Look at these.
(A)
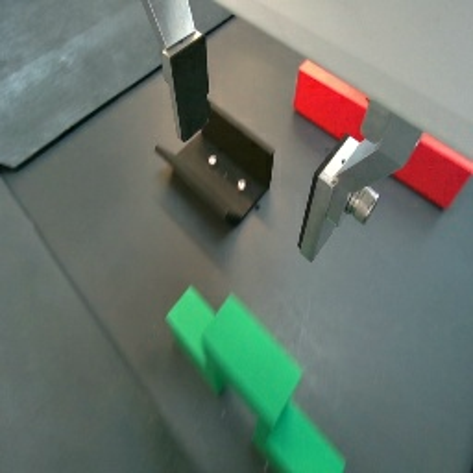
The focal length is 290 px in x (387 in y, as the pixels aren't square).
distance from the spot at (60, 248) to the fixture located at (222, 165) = 21.3cm.
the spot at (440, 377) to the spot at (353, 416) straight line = 9.3cm.
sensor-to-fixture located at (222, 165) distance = 38.7cm.
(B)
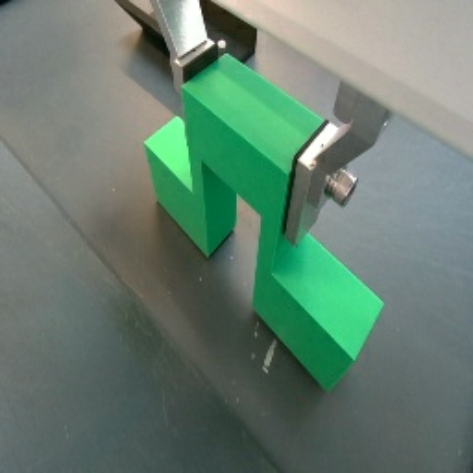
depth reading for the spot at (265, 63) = 31.0cm.
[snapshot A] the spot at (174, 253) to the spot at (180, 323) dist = 9.6cm.
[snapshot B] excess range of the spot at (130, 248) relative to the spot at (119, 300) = 3.6cm.
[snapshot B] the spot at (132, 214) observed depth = 22.7cm.
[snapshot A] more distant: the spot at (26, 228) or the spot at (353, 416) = The spot at (26, 228).
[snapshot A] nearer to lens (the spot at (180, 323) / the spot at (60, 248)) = The spot at (180, 323).
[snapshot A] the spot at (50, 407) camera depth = 20.8cm.
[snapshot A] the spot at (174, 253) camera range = 33.4cm.
